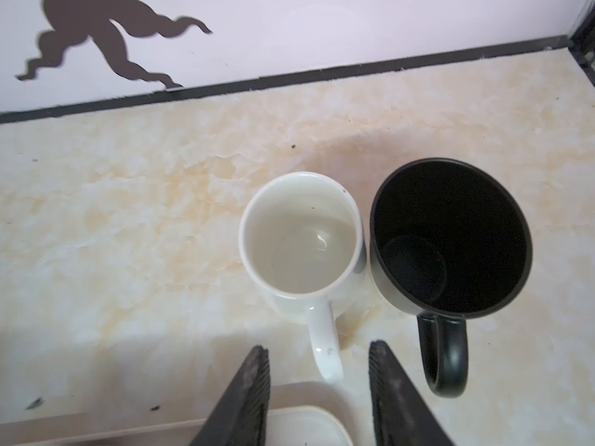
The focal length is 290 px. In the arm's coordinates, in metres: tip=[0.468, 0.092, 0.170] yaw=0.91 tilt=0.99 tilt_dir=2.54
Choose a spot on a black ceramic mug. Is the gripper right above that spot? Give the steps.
Black ceramic mug: at (451, 246)
Spot straight below the gripper: (327, 363)
Offset right in the image ≈ 0.100 m
Offset up in the image ≈ 0.078 m
Image right, in the arm's axes = (cos(yaw), sin(yaw)) = (cos(0.91), sin(0.91)) = (0.614, 0.790)
Image up, in the arm's axes = (-sin(yaw), cos(yaw)) = (-0.790, 0.614)
Move = offset right × image right + offset up × image up = 0.100 × (0.614, 0.790) + 0.078 × (-0.790, 0.614) = (0.000, 0.127) m
Target = tip + move = (0.468, 0.092) + (0.000, 0.127) = (0.468, 0.219) m
Length of the move = √(0.000² + 0.127²) = 0.127 m
Lined up (within 0.02 m)? 0.127 ≥ 0.02, so no
